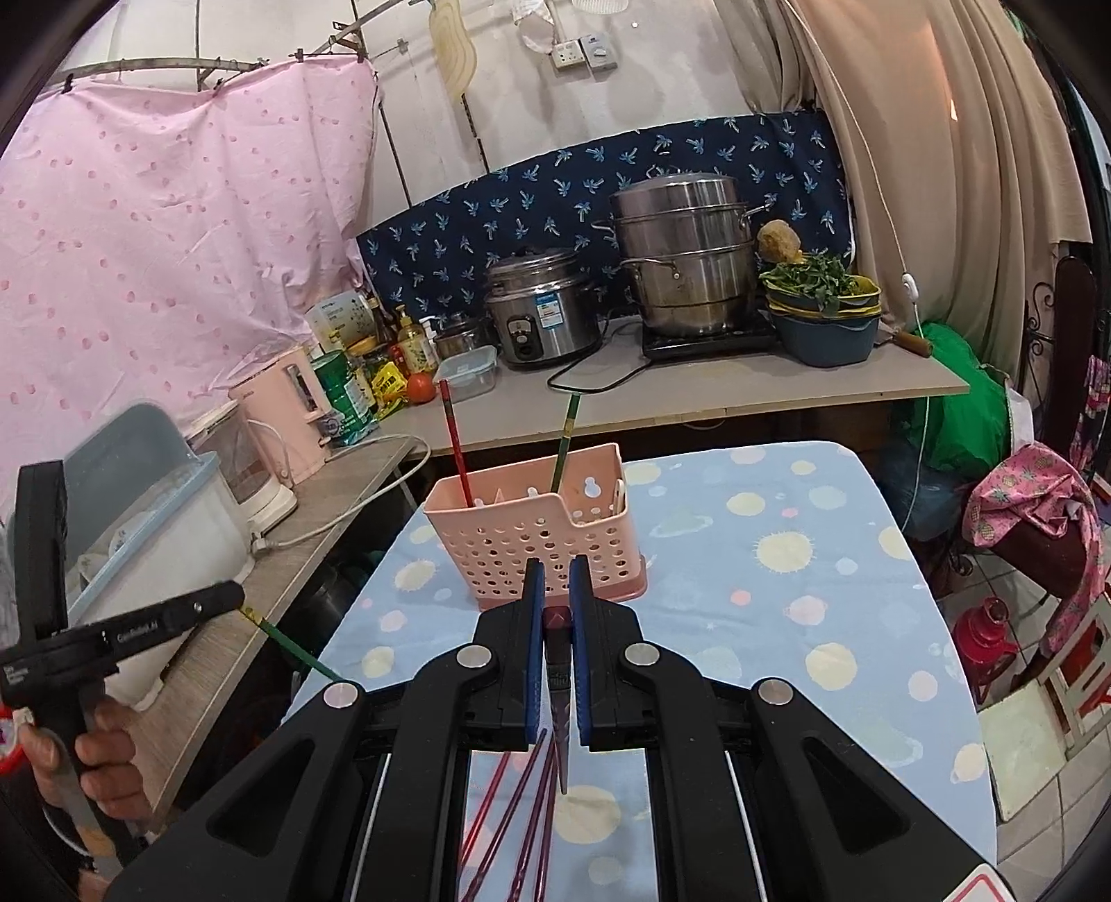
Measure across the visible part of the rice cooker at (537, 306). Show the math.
Actual span ≈ 24.0 cm
Opposite edges: (489, 316), (591, 297)
Span in pixels = sqrt((591 - 489)^2 + (316 - 297)^2) = 104 px
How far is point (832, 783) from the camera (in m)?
0.04
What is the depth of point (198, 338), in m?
0.64
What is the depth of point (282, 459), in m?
0.73
